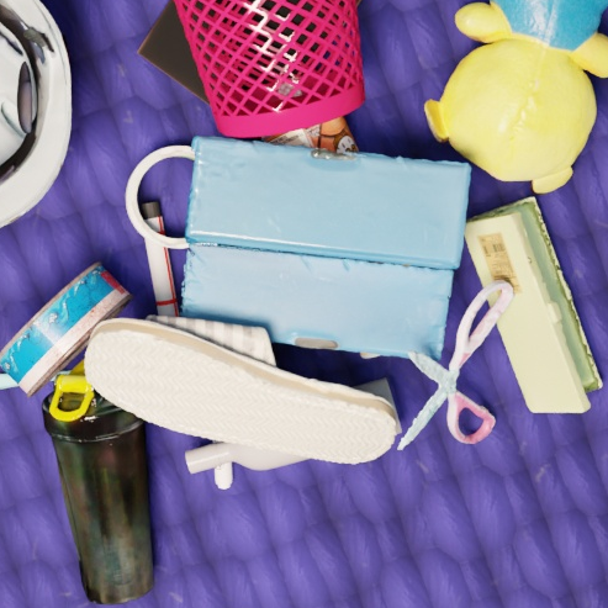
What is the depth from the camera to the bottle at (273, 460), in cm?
103.3
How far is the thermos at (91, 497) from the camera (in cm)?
103.3
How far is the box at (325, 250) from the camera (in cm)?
94.5
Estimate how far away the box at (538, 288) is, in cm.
100.7
